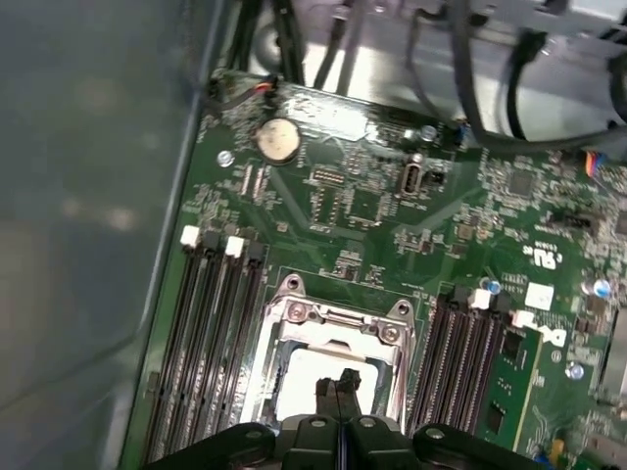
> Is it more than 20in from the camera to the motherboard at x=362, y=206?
no
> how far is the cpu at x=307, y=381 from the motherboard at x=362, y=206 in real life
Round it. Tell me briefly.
Best guess: 3in.
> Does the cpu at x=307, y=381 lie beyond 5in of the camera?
yes
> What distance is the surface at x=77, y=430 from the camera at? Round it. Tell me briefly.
Roughly 6in from the viewpoint.
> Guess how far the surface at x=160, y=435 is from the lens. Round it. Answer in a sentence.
It's 7in away.
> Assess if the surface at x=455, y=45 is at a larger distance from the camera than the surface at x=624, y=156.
no
